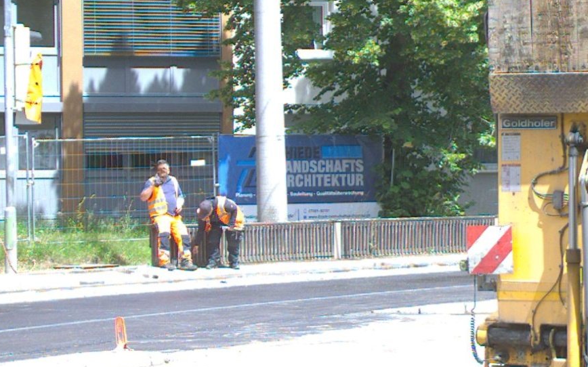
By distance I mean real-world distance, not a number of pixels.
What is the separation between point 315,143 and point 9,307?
53.5 feet

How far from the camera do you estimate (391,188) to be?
42954mm

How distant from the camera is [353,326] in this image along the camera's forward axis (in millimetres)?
23206

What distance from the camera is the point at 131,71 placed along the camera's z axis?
50.0 metres

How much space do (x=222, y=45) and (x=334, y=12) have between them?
22.0 feet

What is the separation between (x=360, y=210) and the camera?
4273 cm

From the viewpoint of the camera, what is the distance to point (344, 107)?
42.8 metres

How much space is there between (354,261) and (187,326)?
523 inches

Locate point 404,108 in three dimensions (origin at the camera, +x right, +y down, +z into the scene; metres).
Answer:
(2.01, -1.38, 42.62)

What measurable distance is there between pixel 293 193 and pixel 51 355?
54.0 feet

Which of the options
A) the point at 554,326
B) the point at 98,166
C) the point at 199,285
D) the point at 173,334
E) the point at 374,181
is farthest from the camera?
the point at 98,166

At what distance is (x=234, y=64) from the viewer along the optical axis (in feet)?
167

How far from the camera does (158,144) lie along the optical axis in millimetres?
50202

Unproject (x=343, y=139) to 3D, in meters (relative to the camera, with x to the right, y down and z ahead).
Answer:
(0.90, -0.80, 42.49)

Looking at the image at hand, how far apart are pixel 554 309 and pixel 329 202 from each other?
95.7ft

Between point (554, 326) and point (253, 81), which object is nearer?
point (554, 326)

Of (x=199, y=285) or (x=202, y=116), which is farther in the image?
(x=202, y=116)

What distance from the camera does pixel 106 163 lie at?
49736 millimetres

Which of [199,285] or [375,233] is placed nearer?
[199,285]

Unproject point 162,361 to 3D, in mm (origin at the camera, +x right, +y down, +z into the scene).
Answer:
(-1025, 1379, 18052)

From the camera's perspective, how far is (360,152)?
140 feet

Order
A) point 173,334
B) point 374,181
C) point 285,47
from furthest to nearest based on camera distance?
point 374,181
point 285,47
point 173,334

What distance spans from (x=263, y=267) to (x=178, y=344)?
13.1 meters
